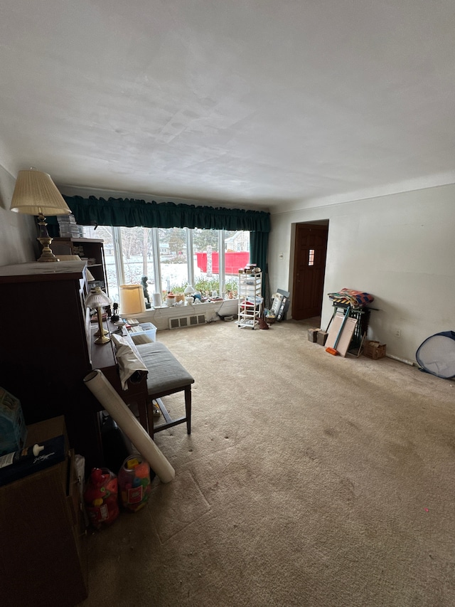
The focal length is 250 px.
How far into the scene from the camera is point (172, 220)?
13.7 feet

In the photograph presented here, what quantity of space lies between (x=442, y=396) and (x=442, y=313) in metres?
0.96

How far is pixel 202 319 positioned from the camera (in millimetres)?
4953

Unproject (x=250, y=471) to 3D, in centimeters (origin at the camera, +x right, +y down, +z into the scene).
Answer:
(16, 114, 169)

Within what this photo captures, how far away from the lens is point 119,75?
1.16 metres

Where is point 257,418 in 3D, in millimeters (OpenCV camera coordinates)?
(264, 1024, 2225)

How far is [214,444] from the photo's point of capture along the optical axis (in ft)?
6.31

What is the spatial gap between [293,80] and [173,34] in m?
0.58

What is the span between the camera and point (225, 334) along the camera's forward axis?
4.36 m

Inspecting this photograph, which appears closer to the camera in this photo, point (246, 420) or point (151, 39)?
point (151, 39)

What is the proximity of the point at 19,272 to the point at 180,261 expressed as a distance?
3579 mm

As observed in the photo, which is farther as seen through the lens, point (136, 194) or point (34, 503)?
point (136, 194)

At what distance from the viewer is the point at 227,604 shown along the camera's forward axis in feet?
3.47

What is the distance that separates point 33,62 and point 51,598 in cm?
222

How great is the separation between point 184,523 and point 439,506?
58.8 inches

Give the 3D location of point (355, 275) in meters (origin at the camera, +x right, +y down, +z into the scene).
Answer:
(1.95, -0.43, 3.78)

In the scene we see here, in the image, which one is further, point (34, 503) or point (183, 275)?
point (183, 275)

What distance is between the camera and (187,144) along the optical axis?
197cm

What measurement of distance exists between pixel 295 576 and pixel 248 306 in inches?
153

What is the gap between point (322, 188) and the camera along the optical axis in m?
3.49

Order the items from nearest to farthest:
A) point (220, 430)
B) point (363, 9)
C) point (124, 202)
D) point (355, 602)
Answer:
point (363, 9)
point (355, 602)
point (220, 430)
point (124, 202)

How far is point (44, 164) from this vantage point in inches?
98.1

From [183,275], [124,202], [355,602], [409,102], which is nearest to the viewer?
[355,602]
